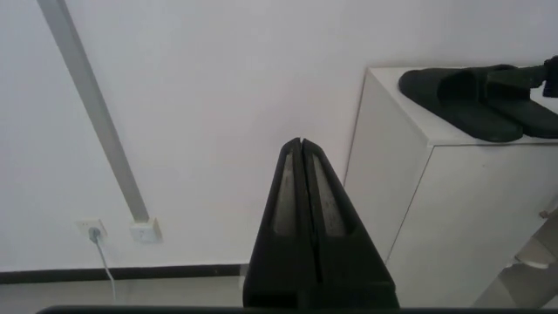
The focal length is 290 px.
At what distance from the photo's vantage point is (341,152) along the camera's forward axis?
677 mm

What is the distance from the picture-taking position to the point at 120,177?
0.661m

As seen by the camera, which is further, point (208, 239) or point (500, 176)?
point (208, 239)

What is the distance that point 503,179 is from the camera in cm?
39.1

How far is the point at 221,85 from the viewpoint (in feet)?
1.868

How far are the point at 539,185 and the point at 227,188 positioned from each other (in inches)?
23.62

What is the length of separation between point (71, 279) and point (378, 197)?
97.8 cm

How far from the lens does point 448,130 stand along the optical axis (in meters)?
0.357

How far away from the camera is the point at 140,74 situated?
0.548 metres

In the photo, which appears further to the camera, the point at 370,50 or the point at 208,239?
the point at 208,239

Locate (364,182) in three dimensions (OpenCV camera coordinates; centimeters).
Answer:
(18.2, 4.8, 58.7)

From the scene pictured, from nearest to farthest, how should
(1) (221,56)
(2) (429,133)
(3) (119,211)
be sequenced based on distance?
(2) (429,133) → (1) (221,56) → (3) (119,211)

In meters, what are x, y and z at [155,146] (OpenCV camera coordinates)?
(-0.275, -0.031, 0.637)

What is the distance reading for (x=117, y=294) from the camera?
2.909 feet

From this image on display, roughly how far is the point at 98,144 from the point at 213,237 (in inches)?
15.57

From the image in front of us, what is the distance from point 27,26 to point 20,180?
381 millimetres

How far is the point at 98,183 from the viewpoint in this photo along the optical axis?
688 millimetres

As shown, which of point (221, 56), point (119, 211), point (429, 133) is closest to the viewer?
point (429, 133)

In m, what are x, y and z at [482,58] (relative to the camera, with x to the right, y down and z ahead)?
(0.428, -0.210, 0.581)

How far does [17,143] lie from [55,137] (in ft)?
0.280

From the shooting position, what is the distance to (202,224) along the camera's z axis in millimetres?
793

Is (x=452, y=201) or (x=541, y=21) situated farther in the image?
(x=541, y=21)

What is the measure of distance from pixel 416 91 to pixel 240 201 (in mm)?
502
